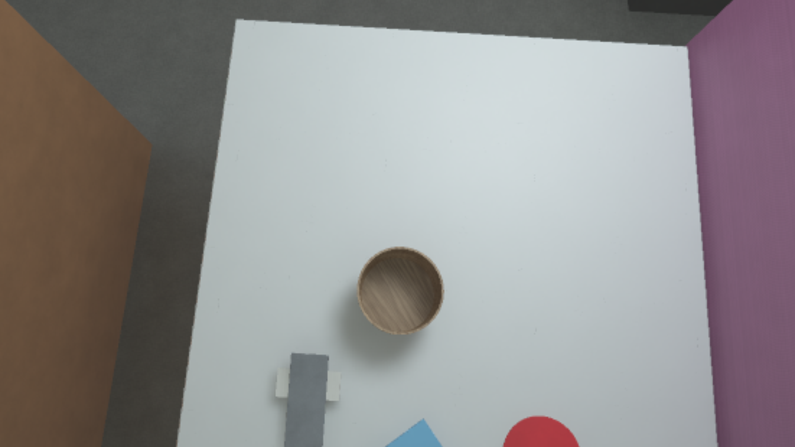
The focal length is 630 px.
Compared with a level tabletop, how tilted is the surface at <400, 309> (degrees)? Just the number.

0

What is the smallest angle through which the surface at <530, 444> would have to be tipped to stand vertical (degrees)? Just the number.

90

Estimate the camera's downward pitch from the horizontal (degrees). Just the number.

78

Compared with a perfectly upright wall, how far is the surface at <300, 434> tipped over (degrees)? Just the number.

81

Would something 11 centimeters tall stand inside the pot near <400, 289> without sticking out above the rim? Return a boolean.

false

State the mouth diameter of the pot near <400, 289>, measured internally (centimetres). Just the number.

10

